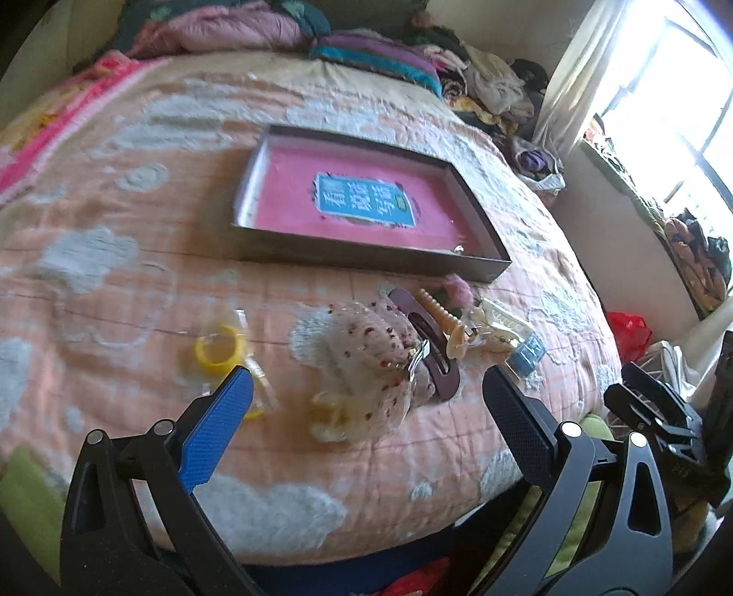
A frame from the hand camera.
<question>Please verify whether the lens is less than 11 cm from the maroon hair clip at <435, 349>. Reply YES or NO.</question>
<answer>NO</answer>
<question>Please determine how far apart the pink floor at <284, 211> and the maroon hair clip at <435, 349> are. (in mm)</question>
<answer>207 mm</answer>
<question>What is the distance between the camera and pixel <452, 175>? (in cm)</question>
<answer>42.3 cm</answer>
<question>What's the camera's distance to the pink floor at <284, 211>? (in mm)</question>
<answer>288 mm</answer>
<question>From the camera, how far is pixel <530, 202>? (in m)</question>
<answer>0.558 m</answer>
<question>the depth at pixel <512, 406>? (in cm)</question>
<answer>8.3 cm</answer>
